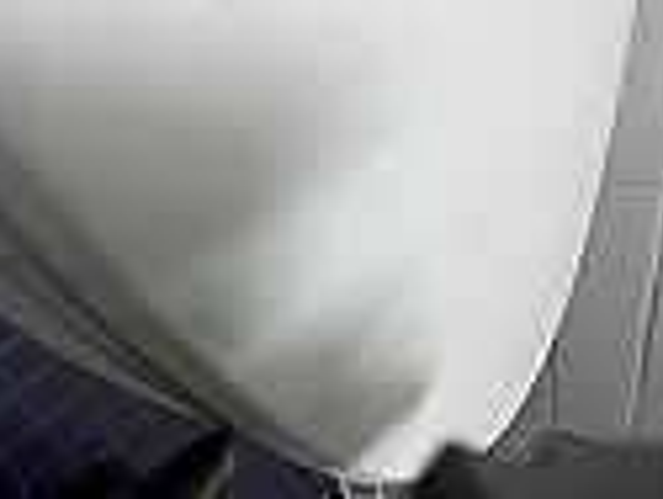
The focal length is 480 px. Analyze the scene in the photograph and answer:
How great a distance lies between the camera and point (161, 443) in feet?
2.14

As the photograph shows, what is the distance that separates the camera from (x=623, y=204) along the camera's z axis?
411 mm

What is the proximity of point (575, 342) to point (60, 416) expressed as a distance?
0.58 metres

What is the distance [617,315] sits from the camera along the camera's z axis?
466mm

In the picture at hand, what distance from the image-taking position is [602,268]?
451 mm

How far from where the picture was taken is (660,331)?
17.77 inches

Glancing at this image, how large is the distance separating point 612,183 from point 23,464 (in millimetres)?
655

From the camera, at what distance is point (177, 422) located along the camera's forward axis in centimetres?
66.9

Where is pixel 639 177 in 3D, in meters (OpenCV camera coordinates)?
(0.240, -0.056, 0.395)

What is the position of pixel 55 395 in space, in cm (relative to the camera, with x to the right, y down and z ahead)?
(-32.1, 17.0, 52.2)

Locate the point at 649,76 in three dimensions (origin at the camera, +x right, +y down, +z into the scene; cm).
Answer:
(22.5, -12.2, 36.0)

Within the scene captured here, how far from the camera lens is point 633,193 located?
1.321 feet

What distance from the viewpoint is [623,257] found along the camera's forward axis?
435 mm

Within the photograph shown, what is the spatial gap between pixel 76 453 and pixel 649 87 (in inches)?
26.77

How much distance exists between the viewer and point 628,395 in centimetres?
50.6
